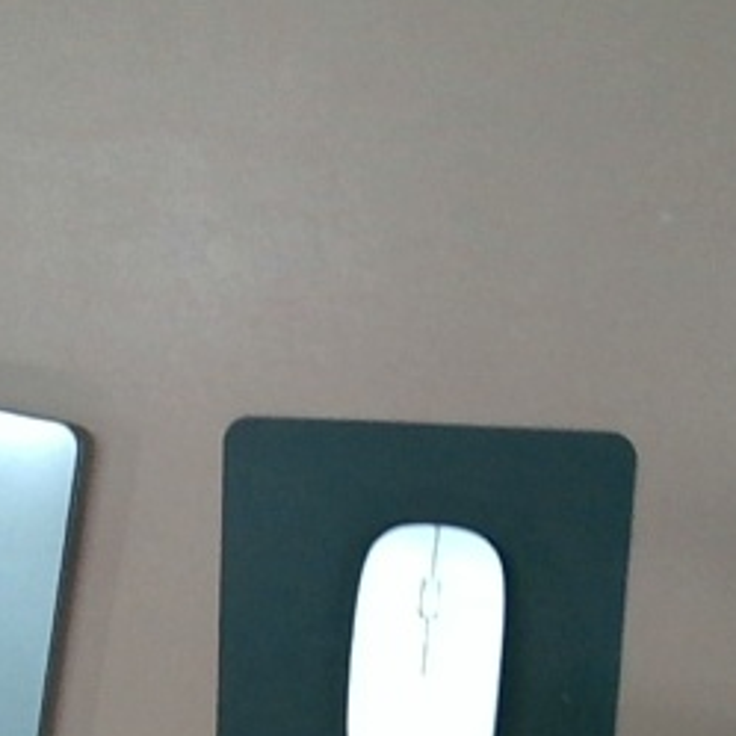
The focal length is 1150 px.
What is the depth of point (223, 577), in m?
0.475
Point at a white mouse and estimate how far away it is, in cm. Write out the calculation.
Position in the image: (430, 604)
Endpoints: (349, 658), (497, 670)
Size in pixels = √((497 − 349)² + (670 − 658)²) = 148 px
Physical size ≈ 5.7 cm
Distance from the camera = focal length × physical size / size in pixels = 1150 × 5.7 / 148 = 44.3 cm
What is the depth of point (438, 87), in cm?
43.7
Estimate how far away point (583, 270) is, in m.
0.437
